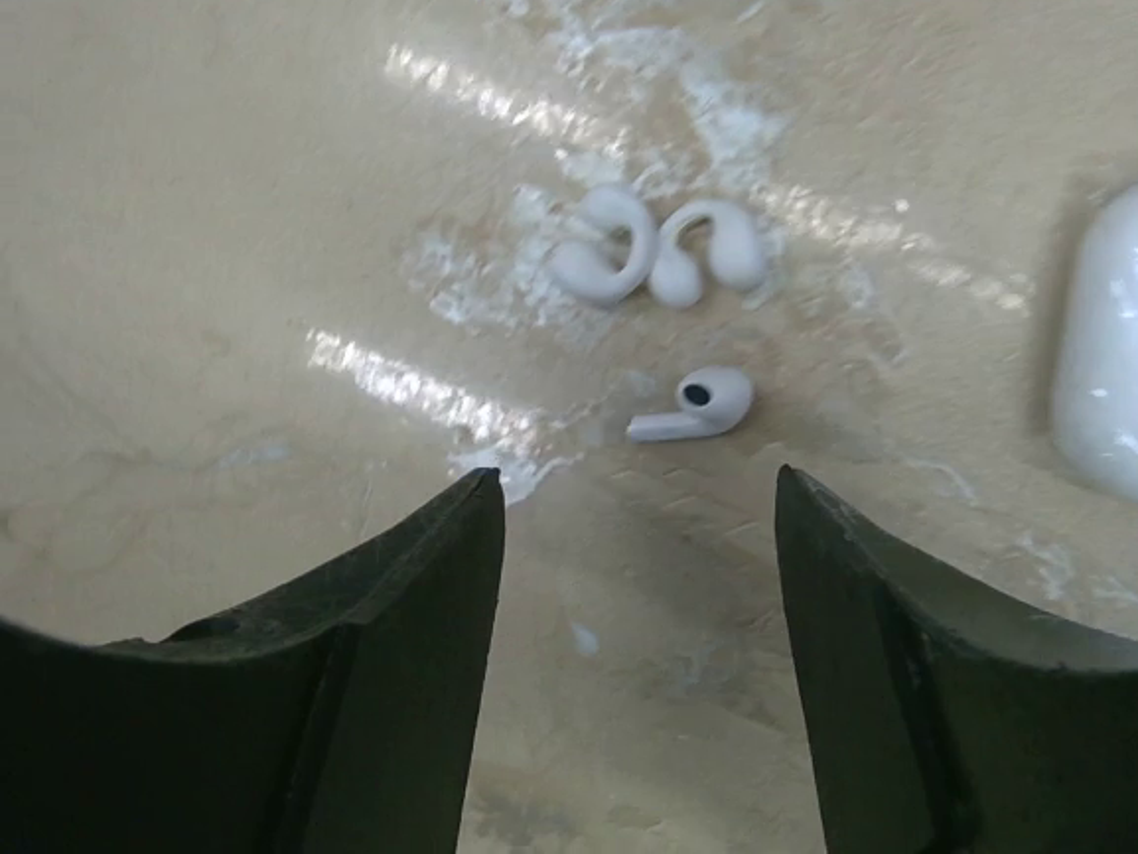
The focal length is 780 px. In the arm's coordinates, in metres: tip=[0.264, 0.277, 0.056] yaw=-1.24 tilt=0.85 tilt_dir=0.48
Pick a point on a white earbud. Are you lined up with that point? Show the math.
White earbud: pixel (716, 395)
Where the gripper would land if it went straight down: (669, 460)
Error right in the picture ≈ 0.012 m
Error up in the picture ≈ 0.016 m
Picture right, in the arm's axes = (cos(yaw), sin(yaw)) = (cos(-1.24), sin(-1.24)) = (0.325, -0.946)
Picture up, in the arm's axes = (-sin(yaw), cos(yaw)) = (0.946, 0.325)
Move = error right × picture right + error up × picture up = 0.012 × (0.325, -0.946) + 0.016 × (0.946, 0.325) = (0.019, -0.006) m
Goal = tip + move = (0.264, 0.277) + (0.019, -0.006) = (0.283, 0.271) m
Distance to move = √(0.019² + (-0.006)²) = 0.01992 m
Lined up (within 0.02 m)? 0.01992 < 0.02, so yes
